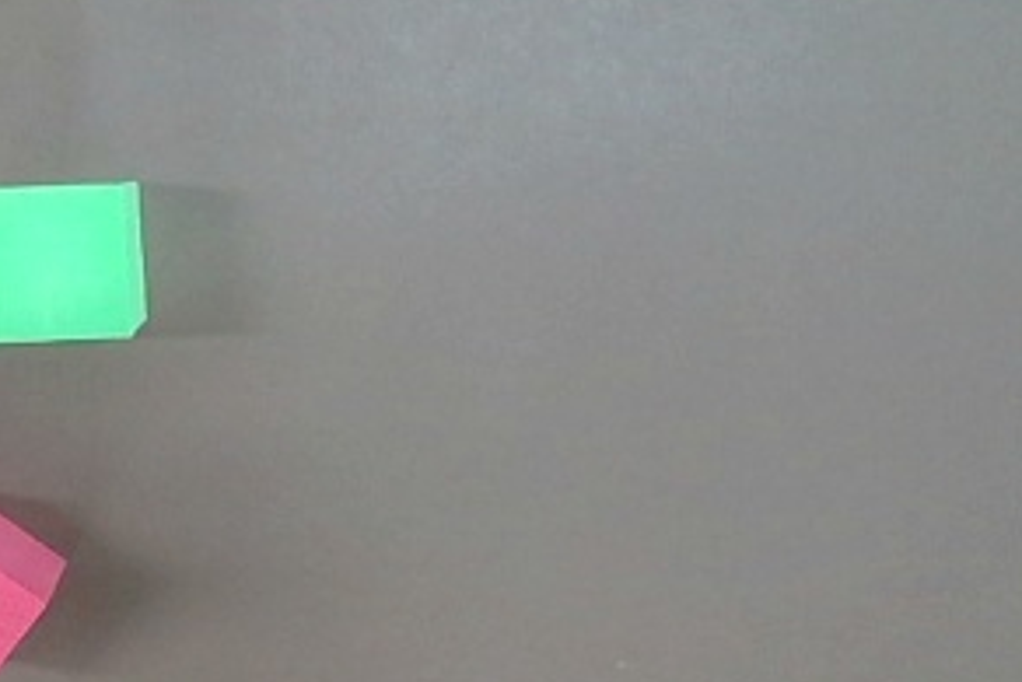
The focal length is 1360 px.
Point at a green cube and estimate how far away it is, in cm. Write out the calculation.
Position in the image: (57, 253)
Edges: (50, 187), (59, 341)
Size in pixels = sqrt((59 - 50)^2 + (341 - 187)^2) = 154 px
Physical size ≈ 5.9 cm
Distance = focal length * physical size / size in pixels = 1360 * 5.9 / 154 = 52.1 cm
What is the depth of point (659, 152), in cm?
58.2
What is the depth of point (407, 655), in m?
0.64
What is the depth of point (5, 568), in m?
0.56
